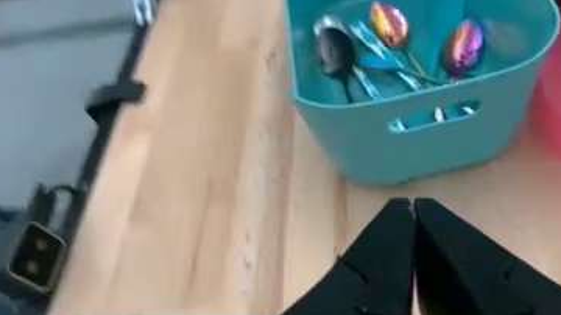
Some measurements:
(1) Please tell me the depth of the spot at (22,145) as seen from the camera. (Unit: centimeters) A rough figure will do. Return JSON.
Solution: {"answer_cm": 198}
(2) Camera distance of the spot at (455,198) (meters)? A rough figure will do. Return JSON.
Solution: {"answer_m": 0.37}
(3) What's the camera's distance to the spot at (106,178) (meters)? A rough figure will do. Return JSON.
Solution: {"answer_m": 0.49}
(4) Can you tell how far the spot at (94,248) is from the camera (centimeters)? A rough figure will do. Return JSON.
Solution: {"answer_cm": 45}
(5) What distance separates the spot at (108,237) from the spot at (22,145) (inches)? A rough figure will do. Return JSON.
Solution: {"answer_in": 68}
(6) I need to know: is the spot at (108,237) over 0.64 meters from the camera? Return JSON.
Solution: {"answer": false}
